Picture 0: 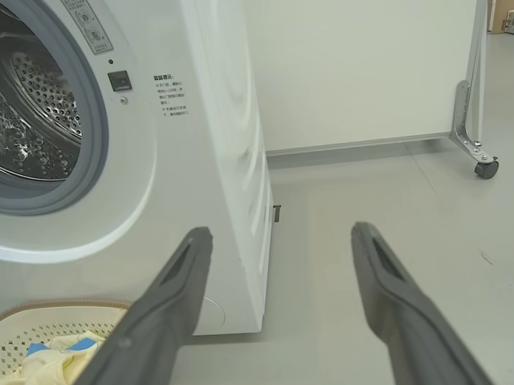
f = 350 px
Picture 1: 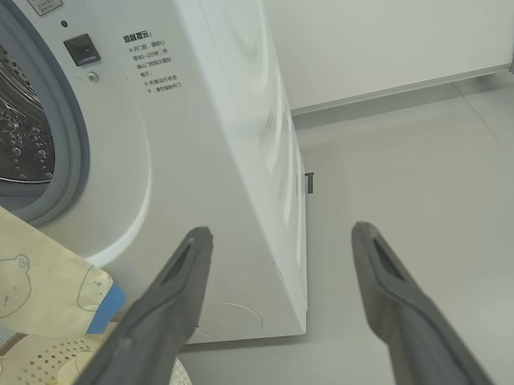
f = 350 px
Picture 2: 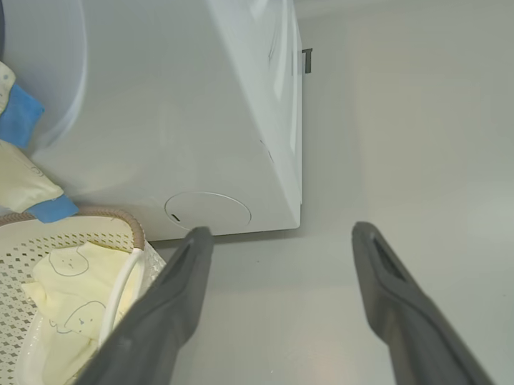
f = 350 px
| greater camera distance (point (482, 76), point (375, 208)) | point (482, 76) |
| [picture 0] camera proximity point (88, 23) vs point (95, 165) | point (88, 23) |
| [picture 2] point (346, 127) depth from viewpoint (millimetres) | 626 |
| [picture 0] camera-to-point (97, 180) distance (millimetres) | 517 |
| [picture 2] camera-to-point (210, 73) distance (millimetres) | 301 |
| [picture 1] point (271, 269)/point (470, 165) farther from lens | point (470, 165) |
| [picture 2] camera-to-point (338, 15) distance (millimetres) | 837 |
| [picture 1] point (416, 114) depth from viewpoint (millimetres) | 994 |
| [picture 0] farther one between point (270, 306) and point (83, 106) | point (270, 306) |
